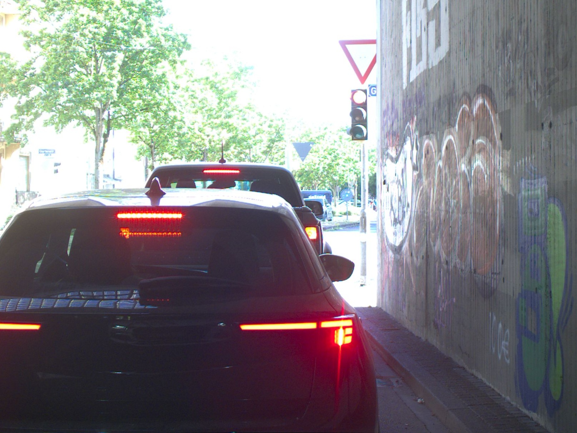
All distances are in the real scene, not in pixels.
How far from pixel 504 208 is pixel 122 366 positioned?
16.5ft

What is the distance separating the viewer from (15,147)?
63.7 metres

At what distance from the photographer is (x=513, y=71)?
8.56 meters

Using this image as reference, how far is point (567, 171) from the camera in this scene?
7162mm

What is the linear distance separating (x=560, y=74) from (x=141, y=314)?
3.80 meters

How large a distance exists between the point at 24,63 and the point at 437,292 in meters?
47.0

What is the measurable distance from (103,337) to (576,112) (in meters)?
3.63

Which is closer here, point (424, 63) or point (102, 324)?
point (102, 324)

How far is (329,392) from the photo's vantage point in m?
4.38

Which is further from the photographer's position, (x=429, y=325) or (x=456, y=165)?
(x=429, y=325)

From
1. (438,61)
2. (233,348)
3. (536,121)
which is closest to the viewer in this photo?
(233,348)

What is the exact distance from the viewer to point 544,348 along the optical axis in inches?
304

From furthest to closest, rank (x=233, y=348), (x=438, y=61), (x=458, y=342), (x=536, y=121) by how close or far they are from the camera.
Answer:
(x=438, y=61) > (x=458, y=342) > (x=536, y=121) > (x=233, y=348)

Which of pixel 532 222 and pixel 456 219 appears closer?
pixel 532 222

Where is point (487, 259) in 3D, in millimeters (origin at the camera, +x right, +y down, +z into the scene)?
(1523, 331, 9482)

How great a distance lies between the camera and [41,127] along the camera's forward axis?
56.9m

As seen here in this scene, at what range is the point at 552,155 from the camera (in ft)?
24.6

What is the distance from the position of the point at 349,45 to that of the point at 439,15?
7.66m

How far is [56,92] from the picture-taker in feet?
191

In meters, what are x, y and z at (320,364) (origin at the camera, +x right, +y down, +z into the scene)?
(0.11, 0.52, 4.40)

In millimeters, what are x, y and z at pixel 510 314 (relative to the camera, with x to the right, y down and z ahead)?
(1559, 686, 8718)

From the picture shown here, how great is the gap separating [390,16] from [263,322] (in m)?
11.6

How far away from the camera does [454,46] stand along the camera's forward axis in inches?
434
